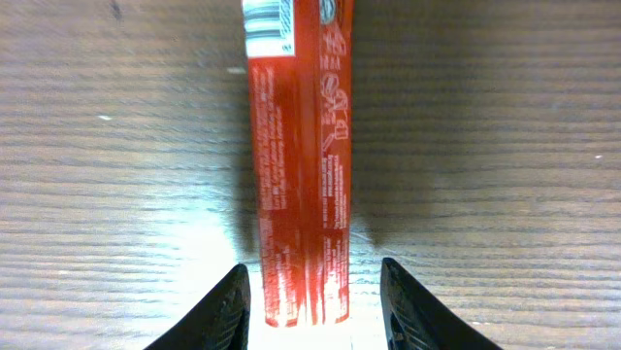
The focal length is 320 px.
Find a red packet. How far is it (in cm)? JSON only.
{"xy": [298, 29], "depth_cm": 7.8}
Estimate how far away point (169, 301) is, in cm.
11.3
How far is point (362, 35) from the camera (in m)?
0.09
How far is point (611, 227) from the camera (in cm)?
10.5
